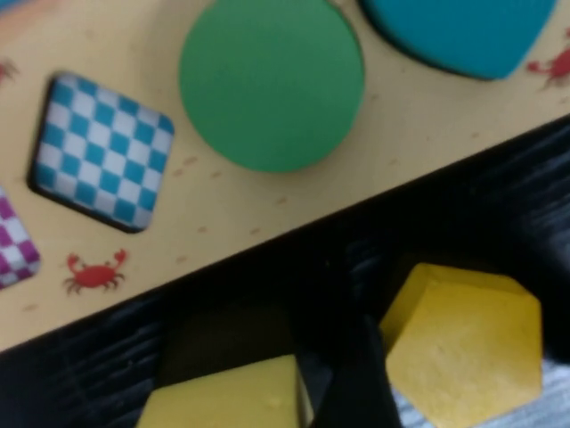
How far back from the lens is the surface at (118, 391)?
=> Roughly 14.6 cm from the viewpoint.
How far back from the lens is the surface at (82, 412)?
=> Roughly 14.7 cm from the viewpoint.
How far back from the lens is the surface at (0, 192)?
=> Roughly 12.8 cm from the viewpoint.
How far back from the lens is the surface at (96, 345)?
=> Roughly 14.3 cm from the viewpoint.
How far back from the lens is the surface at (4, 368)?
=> Roughly 14.4 cm from the viewpoint.
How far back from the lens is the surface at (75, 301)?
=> Roughly 13.4 cm from the viewpoint.
